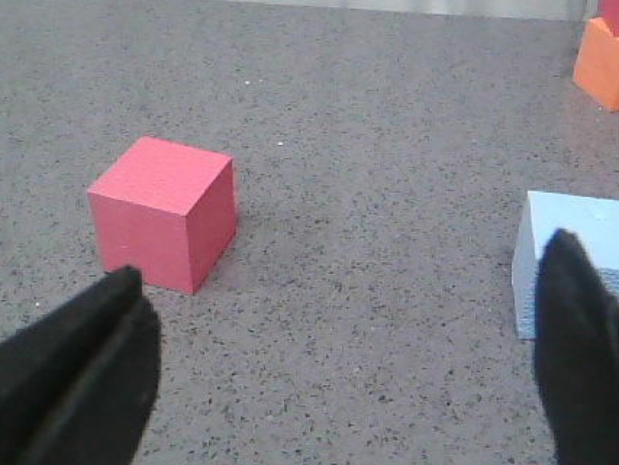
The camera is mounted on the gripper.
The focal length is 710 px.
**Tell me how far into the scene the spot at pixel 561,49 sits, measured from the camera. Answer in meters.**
0.683 meters

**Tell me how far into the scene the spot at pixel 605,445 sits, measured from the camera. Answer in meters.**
0.090 meters

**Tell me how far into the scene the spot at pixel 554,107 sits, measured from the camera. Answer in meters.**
0.596 meters

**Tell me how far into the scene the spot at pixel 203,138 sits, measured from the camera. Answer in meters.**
0.556 meters

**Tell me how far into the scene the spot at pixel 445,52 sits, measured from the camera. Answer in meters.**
0.677 meters

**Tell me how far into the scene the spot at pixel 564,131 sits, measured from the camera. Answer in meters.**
0.568 meters

